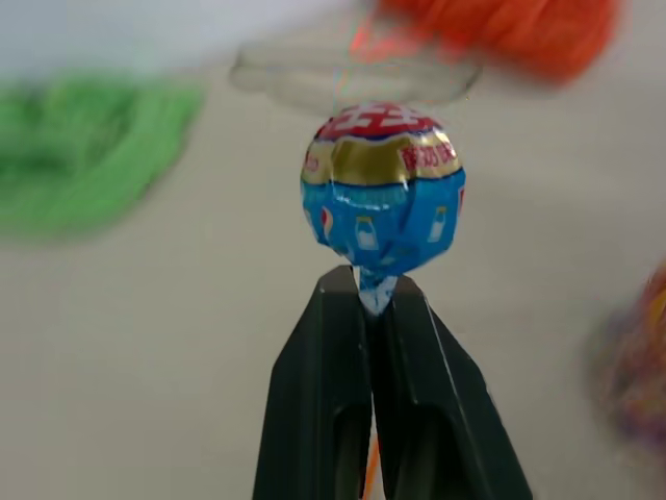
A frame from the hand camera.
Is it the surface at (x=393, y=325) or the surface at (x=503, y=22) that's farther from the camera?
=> That would be the surface at (x=503, y=22).
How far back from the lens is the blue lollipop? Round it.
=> 7 centimetres.
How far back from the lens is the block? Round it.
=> I can't tell, because I don't see any block.
